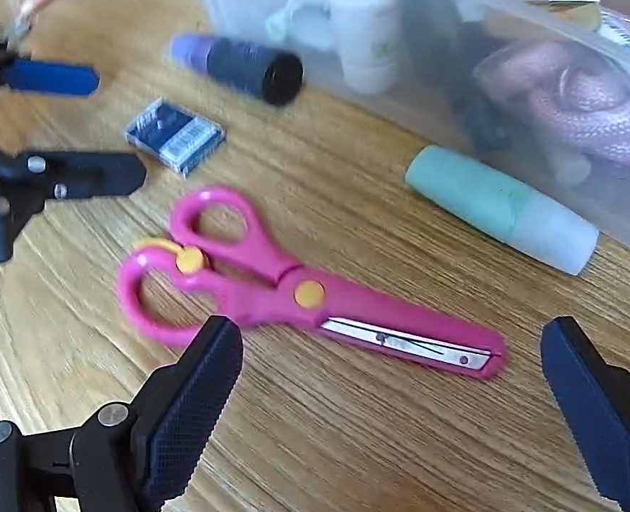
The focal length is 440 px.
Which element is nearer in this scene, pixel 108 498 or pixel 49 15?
pixel 108 498

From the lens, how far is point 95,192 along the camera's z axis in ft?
0.486

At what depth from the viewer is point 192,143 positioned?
0.181 metres

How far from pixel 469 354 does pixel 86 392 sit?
0.128 metres

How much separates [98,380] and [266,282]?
0.234 ft

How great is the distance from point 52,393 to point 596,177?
0.672 feet

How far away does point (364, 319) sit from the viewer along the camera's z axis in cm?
13.1

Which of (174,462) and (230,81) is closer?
(174,462)

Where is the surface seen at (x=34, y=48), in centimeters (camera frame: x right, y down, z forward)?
(-25.1, -16.4, 29.6)

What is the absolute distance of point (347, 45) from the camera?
0.158 m

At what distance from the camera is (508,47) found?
0.108 m

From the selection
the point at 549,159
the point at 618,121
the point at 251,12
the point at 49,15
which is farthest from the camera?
the point at 49,15

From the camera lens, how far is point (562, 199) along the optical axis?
5.55 inches

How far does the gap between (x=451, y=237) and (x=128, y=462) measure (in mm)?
121

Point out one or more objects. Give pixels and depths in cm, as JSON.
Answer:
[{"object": "purple-and-black spray bottle", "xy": [241, 65], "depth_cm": 18.1}, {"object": "dark blue staple box", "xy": [174, 133], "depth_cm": 18.7}, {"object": "mint tube", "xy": [499, 205], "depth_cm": 13.5}]

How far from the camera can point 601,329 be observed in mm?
120

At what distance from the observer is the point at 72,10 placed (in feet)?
1.062

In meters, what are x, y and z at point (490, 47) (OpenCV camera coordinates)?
(0.051, -0.061, 0.113)
